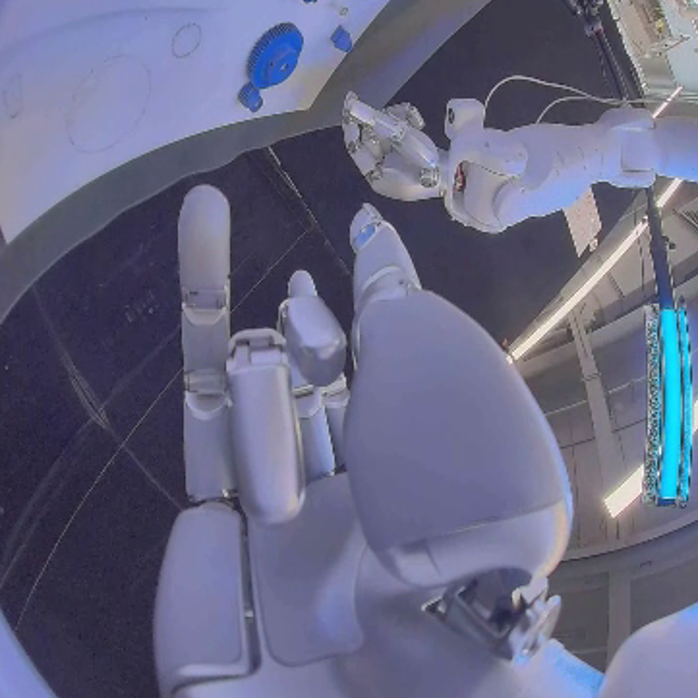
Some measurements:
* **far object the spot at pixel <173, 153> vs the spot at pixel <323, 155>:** The spot at pixel <323, 155>
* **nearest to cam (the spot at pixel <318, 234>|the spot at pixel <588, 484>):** The spot at pixel <318, 234>
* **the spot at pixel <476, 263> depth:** 39.9 inches
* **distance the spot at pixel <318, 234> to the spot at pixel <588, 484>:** 113.4 inches
